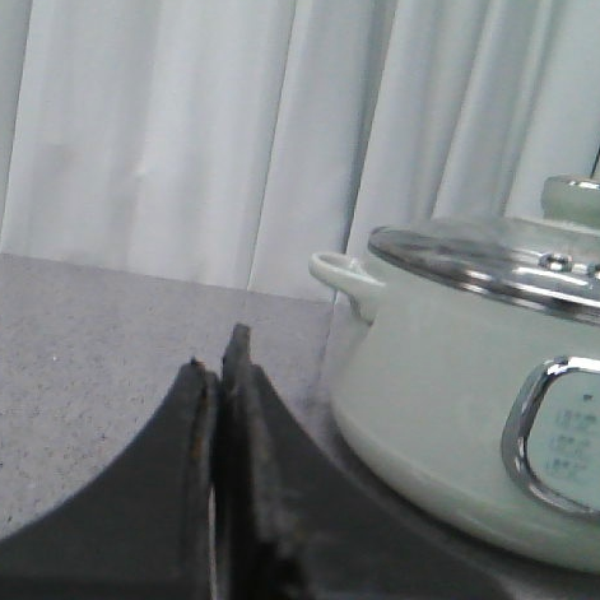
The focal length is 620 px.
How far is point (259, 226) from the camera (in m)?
0.789
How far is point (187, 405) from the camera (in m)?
0.107
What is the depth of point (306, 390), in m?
0.508
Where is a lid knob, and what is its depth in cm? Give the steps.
Position in the image: (584, 199)
Edges: (579, 224), (588, 177)
Apparent size = sqrt((588 - 579)^2 + (224 - 177)^2) = 48 px
Real size ≈ 2.8 cm
Distance = focal length * real size / apparent size = 620 * 2.8 / 48 = 36.2 cm
